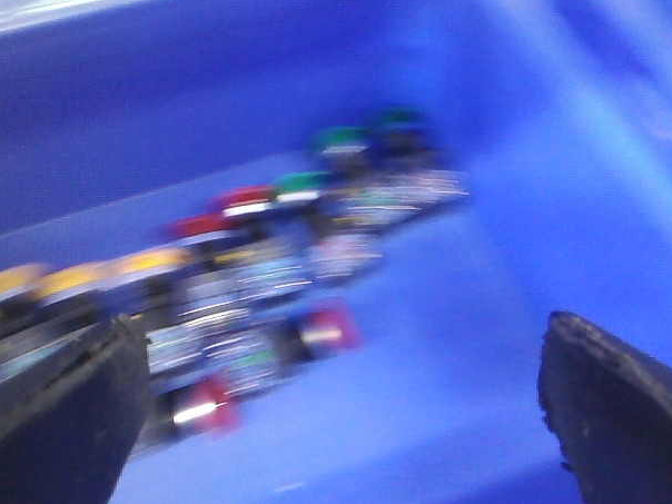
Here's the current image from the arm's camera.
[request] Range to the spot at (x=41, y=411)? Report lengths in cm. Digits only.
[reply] 7.1
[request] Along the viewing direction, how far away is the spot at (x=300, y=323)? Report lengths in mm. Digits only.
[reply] 340
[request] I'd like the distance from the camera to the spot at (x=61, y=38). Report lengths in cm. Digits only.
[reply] 26.0
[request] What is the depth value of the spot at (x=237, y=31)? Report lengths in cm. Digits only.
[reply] 28.8
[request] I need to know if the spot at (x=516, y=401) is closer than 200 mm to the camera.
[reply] no
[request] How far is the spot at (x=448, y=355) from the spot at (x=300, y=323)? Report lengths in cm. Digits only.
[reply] 9.6
